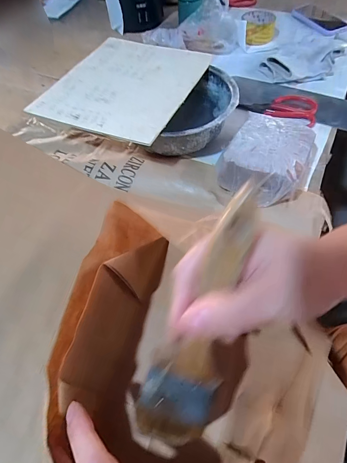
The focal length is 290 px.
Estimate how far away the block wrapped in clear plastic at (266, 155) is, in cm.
45.4
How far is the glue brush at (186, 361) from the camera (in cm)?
16.7
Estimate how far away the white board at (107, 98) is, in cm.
51.1
